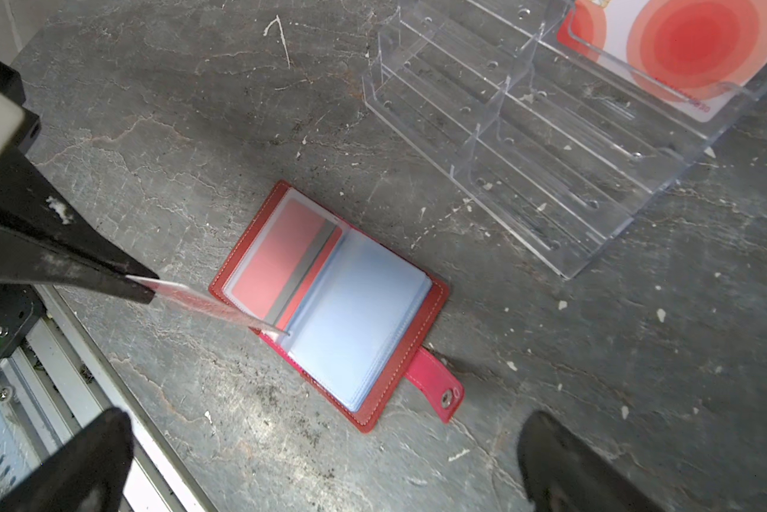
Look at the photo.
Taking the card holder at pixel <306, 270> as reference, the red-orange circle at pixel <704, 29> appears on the right side in the photo.
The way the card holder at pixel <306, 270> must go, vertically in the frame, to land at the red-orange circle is up.
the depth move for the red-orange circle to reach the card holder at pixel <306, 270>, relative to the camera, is farther
